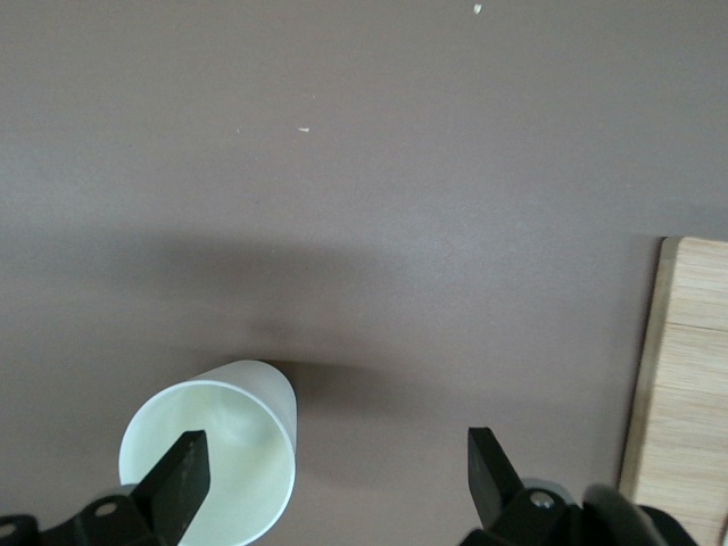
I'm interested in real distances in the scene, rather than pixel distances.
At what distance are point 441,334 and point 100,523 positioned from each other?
0.203 m

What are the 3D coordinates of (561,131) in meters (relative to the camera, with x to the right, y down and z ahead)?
(0.119, -0.088, 0.267)

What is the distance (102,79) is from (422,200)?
0.204 metres

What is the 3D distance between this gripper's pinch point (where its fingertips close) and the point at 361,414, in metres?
0.111

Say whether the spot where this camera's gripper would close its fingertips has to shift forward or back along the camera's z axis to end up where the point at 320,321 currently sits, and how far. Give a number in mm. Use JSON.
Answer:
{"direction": "forward", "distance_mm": 105}

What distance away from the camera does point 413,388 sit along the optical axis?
0.890ft

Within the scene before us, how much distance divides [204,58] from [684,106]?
29.3 cm

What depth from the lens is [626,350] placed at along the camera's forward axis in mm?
273

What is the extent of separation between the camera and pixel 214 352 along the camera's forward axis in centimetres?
26.8

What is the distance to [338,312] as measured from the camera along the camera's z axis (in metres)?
0.268

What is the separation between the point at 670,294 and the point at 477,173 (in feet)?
0.441

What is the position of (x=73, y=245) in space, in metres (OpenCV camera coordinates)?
(-0.177, -0.018, 0.264)

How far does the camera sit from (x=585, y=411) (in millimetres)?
274

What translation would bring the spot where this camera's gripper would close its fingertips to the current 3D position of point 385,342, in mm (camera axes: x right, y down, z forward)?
(22, -18, 106)

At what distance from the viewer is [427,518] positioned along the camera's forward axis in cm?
27.5

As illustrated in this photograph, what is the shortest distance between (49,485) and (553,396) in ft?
1.038

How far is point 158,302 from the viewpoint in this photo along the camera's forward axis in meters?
0.266

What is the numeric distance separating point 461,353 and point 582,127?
0.514ft

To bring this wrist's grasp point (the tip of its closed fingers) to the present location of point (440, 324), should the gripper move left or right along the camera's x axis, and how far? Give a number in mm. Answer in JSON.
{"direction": "right", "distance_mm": 56}

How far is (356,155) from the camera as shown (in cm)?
26.5

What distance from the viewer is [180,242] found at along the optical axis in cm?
26.5

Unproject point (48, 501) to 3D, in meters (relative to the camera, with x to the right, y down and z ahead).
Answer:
(-0.196, 0.140, 0.269)
